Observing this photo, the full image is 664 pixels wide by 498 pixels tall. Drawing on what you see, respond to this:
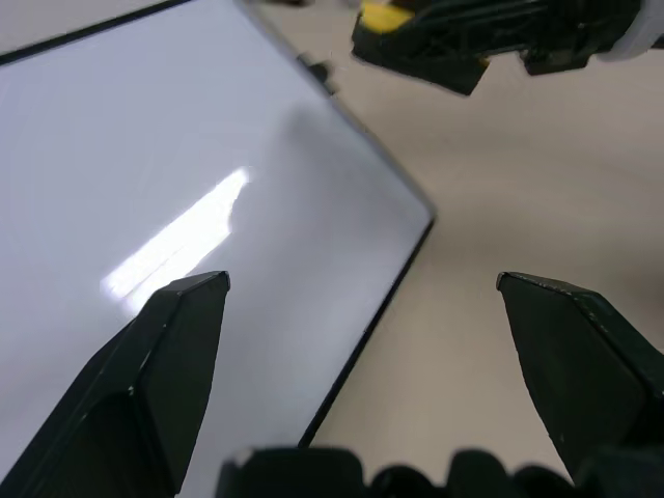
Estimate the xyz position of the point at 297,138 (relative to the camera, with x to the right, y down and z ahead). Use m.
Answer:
(-0.020, -0.067, 0.242)

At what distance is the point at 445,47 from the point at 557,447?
0.518 ft

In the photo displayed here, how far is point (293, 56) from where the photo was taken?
270 millimetres

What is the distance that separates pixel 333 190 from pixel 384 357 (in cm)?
9.9

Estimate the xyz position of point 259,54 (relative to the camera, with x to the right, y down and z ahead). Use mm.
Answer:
(-44, -123, 253)

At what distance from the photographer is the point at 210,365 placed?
0.287 feet

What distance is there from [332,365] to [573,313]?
0.14m

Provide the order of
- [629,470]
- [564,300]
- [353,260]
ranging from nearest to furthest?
1. [629,470]
2. [564,300]
3. [353,260]

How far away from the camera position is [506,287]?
103 mm

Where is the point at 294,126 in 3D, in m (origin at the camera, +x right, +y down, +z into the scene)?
(-0.022, -0.075, 0.245)

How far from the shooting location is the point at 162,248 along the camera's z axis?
0.18 meters

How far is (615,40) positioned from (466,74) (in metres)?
0.06

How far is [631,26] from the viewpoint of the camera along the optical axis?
0.542 feet

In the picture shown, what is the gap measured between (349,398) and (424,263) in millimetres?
106

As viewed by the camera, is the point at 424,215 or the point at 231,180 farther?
the point at 424,215

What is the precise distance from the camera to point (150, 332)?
0.218ft

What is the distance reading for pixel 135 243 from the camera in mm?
170

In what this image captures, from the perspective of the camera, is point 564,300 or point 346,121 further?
point 346,121

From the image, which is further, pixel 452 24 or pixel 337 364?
pixel 337 364

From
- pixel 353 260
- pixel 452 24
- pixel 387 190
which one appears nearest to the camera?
pixel 452 24

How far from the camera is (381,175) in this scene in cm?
26.9

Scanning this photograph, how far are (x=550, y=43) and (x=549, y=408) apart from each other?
0.15 metres

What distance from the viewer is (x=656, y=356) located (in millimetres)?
63
